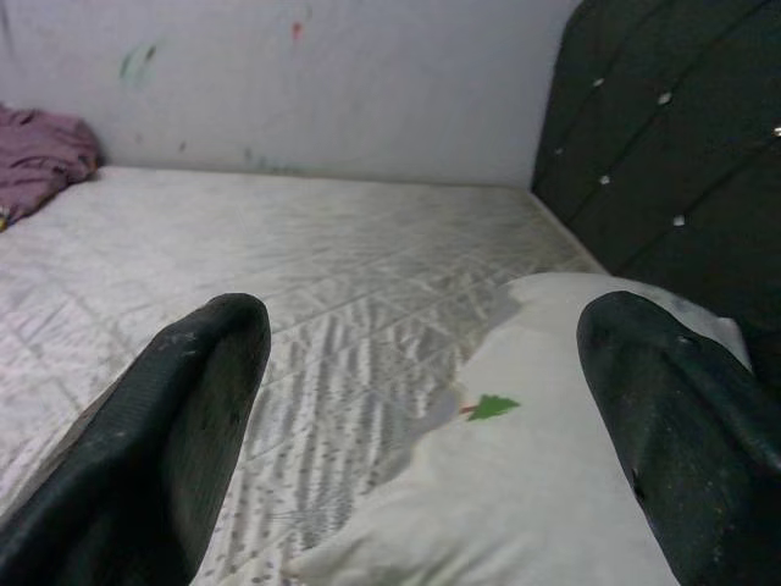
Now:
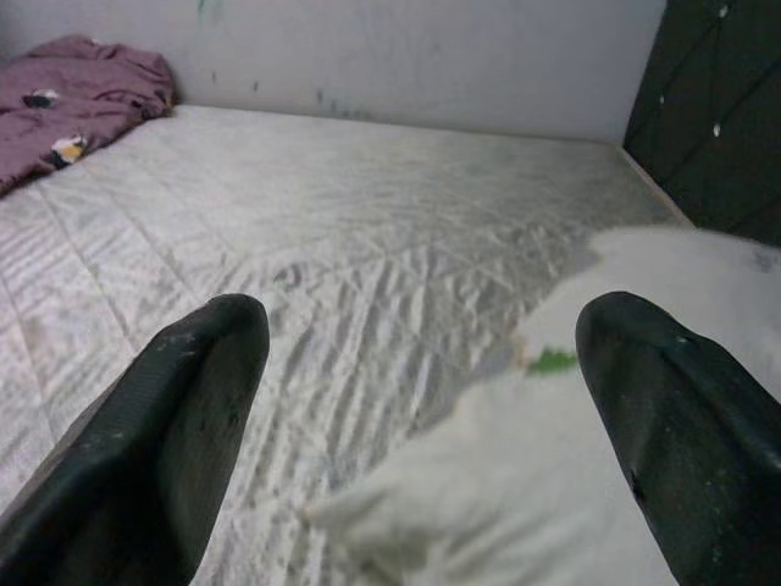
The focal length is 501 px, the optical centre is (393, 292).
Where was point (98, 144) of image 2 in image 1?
[21, 214]
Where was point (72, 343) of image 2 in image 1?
[24, 430]
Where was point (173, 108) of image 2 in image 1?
[97, 171]
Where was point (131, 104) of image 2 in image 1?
[53, 170]
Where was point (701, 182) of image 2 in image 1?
[598, 224]
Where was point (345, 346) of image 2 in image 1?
[302, 404]
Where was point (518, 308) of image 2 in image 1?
[454, 352]
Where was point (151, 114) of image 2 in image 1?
[75, 179]
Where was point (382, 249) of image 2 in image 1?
[325, 305]
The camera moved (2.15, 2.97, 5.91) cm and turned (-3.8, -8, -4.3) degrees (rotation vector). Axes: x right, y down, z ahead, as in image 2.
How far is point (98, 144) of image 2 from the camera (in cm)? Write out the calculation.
Same point in image 1: (21, 214)
Lens distortion: small
With the camera's turn undone = (21, 214) rotated by (3.8, 8, 4.3) degrees = (123, 164)
Disparity in x = 123 - 98 = 25 px
Pixels from centre = 123 - 393 = -270 px
Depth = (focal length * move right - pixels from centre * move ahead) / disparity = (501 * 2.15 - (-270) * 5.91) / 25 = (1077.15 - (-1595.7)) / 25 = 2672.85 / 25 = 106.9 cm
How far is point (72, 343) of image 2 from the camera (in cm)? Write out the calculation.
Same point in image 1: (24, 430)
Lens distortion: small
With the camera's turn undone = (24, 430) rotated by (3.8, 8, 4.3) degrees = (119, 362)
Disparity in x = 119 - 72 = 47 px
Pixels from centre = 119 - 393 = -274 px
Depth = (focal length * move right - pixels from centre * move ahead) / disparity = (501 * 2.15 - (-274) * 5.91) / 47 = (1077.15 - (-1619.34)) / 47 = 2696.49 / 47 = 57.4 cm
